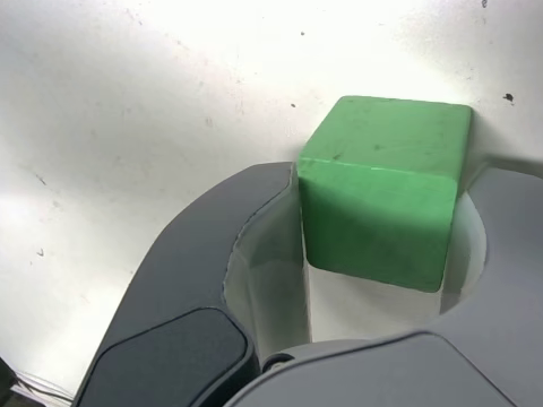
Prompt: Which has the larger distance to the camera, the point at (x=146, y=338) or the green cube at pixel (x=384, y=190)?
Response: the green cube at pixel (x=384, y=190)

Prompt: What's the z-distance of the point at (x=52, y=339) from the camera?
Response: around 39.4 centimeters

Prompt: Tell which is farther away: the point at (x=522, y=226) or the point at (x=72, y=104).
Response: the point at (x=72, y=104)

